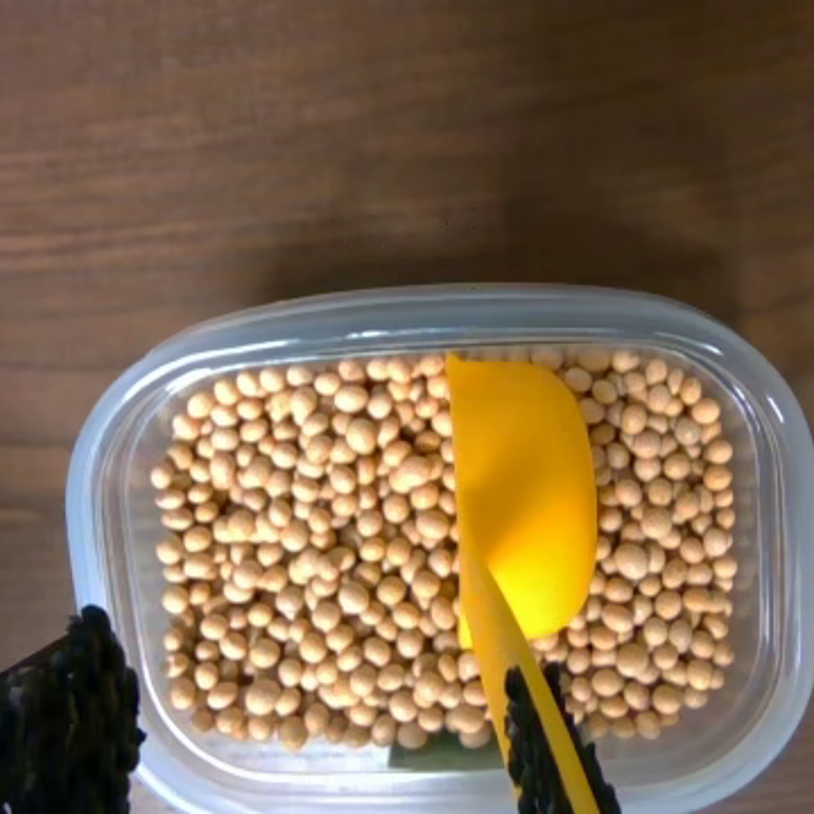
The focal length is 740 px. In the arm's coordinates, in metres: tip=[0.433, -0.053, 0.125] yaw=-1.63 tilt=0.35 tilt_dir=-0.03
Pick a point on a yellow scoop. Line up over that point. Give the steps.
Yellow scoop: at (521, 439)
Where the gripper would land: (475, 566)
Error right in the image ≈ 0.009 m
Error up in the image ≈ 0.023 m
Image right, in the arm's axes = (cos(yaw), sin(yaw)) = (cos(-1.63), sin(-1.63)) = (-0.059, -0.998)
Image up, in the arm's axes = (-sin(yaw), cos(yaw)) = (0.998, -0.059)
Move = error right × image right + error up × image up = 0.009 × (-0.059, -0.998) + 0.023 × (0.998, -0.059) = (0.022, -0.010) m
Goal = tip + move = (0.433, -0.053) + (0.022, -0.010) = (0.455, -0.063) m
Distance to move = √(0.022² + (-0.010)²) = 0.024 m
Lined up to begin with (within 0.02 m)? 0.024 ≥ 0.02, so no
